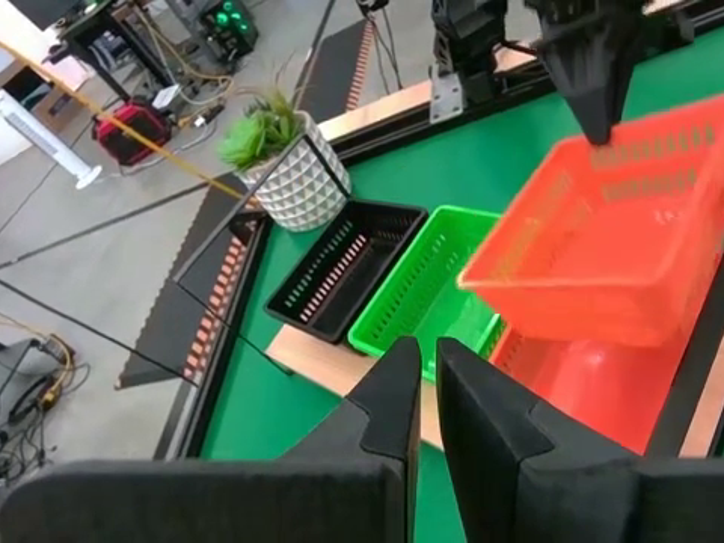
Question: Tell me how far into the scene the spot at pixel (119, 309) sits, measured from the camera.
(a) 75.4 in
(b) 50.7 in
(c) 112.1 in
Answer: c

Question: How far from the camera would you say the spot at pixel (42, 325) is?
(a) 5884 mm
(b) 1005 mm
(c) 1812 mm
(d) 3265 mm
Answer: d

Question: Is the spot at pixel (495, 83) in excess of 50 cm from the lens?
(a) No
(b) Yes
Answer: b

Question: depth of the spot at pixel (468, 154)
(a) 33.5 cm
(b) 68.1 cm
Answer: b

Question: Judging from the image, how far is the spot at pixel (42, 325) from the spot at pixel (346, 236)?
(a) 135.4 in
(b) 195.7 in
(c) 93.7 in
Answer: a

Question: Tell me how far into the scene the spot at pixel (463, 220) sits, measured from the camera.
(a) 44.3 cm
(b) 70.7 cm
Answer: a

